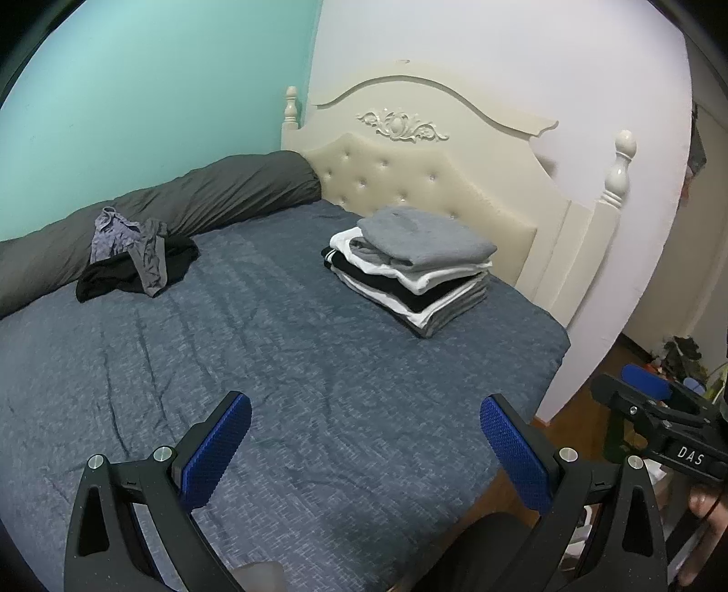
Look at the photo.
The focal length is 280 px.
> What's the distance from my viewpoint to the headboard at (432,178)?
30.9 inches
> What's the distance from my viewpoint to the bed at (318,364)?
20.4 inches
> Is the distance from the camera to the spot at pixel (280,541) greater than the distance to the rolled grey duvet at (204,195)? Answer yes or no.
no
